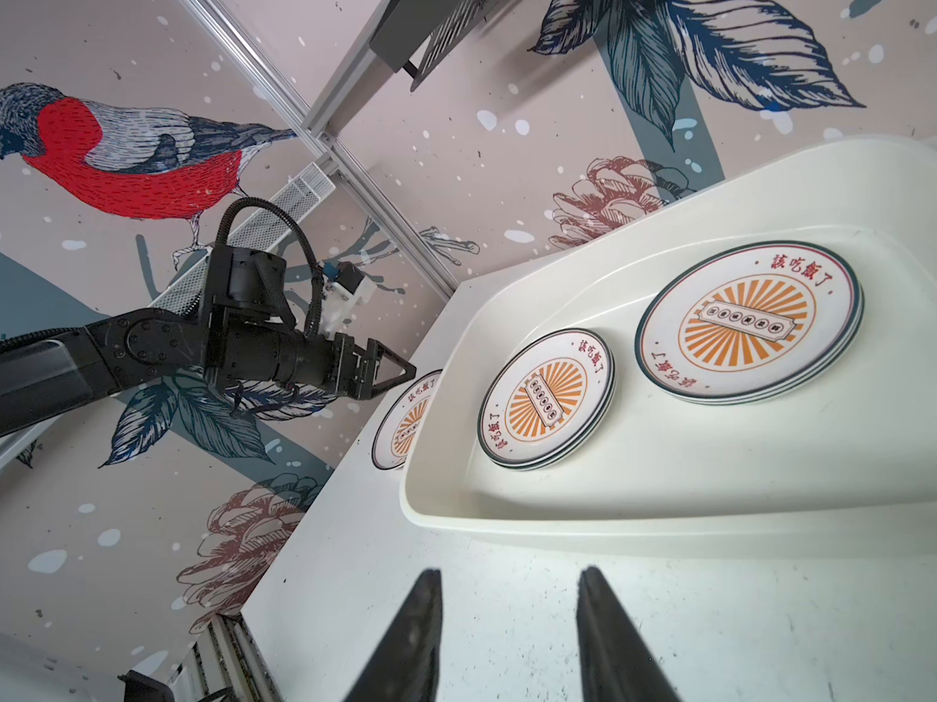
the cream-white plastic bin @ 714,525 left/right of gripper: right
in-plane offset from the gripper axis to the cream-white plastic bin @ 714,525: right by 10.8 cm / down by 8.1 cm
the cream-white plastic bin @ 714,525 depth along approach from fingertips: 8.8 cm
